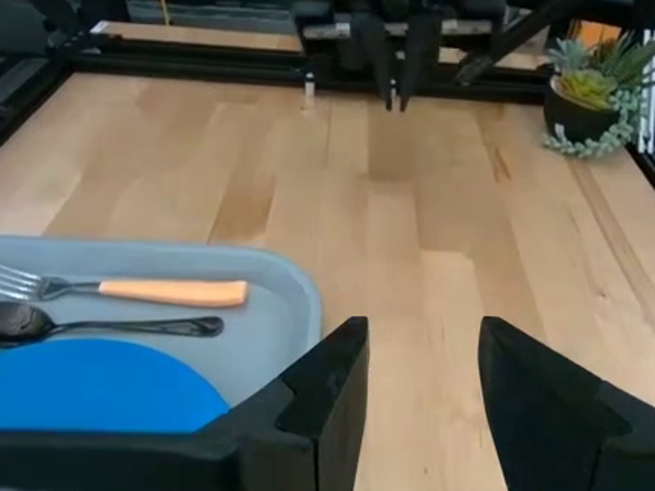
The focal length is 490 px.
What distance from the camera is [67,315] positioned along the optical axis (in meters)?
0.391

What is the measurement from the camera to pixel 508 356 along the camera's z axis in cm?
8.0

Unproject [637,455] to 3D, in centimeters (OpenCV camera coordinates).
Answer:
(3.1, 2.1, 4.6)

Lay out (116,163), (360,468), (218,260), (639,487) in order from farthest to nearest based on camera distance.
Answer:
(116,163)
(218,260)
(360,468)
(639,487)

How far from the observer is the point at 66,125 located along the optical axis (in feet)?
1.945

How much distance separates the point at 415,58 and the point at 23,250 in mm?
366

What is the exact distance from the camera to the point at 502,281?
0.425m

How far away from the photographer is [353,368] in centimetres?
8.2

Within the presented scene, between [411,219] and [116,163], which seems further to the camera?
[116,163]

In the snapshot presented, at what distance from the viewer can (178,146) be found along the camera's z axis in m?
0.570

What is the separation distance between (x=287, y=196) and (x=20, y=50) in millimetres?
3196

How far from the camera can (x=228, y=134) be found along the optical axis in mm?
594

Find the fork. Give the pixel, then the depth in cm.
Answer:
(116, 289), 39.6 cm

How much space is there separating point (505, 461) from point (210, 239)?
0.399m

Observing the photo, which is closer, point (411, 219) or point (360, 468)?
point (360, 468)

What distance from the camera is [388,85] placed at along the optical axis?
448mm

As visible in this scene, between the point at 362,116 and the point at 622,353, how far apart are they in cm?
41.7

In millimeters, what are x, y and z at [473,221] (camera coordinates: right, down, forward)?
(148, -25, 487)
